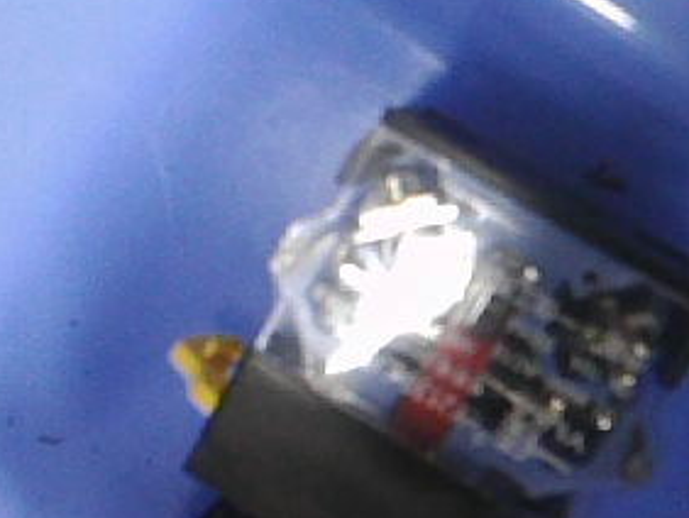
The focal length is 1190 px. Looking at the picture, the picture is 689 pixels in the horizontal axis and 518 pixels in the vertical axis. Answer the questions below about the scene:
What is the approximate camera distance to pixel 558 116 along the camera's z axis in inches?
4.88

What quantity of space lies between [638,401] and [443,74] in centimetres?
4.3

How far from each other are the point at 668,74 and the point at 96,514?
8.7cm

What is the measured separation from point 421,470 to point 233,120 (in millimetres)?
49

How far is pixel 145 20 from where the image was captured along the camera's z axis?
0.441 feet

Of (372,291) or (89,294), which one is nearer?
(372,291)

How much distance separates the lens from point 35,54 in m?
0.138

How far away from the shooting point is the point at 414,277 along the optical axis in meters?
0.103

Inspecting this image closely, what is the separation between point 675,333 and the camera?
0.336 feet

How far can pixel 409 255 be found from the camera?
0.339ft

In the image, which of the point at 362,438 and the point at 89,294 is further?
the point at 89,294

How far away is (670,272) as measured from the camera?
0.101m

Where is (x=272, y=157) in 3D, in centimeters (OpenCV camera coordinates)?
(-0.8, -1.1, 13.5)

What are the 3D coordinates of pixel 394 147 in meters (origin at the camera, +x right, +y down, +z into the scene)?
(0.004, -0.010, 0.104)

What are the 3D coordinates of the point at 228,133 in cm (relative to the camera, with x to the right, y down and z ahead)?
(-1.3, -1.4, 13.5)

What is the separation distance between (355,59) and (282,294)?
0.117ft

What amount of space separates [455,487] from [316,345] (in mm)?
17

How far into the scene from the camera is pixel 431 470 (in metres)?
0.105

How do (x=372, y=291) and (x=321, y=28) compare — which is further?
(x=321, y=28)

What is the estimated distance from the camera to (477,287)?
103mm
